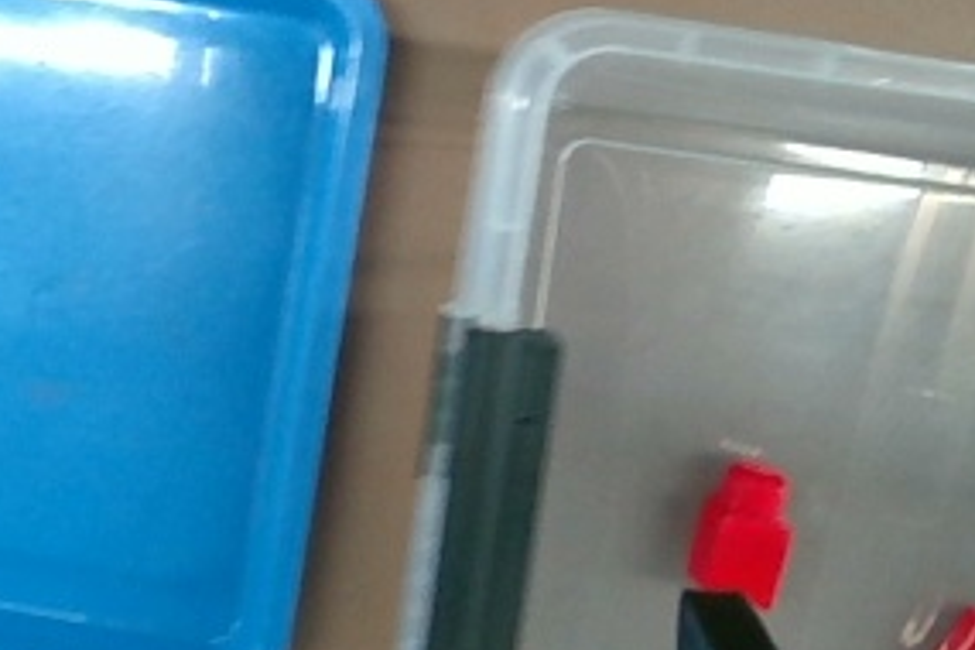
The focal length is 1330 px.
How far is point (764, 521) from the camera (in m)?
0.56
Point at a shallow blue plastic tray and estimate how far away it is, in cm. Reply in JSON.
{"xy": [59, 165], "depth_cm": 59.1}
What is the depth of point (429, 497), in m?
0.44
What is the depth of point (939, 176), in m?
0.58
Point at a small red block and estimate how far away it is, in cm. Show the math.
Location: (744, 535)
Opposite edges: (699, 518), (788, 543)
Apparent size = √((788 - 699)² + (543 - 518)²) = 92 px
Real size ≈ 3.7 cm
Depth = focal length × real size / apparent size = 1330 × 3.7 / 92 = 53.5 cm
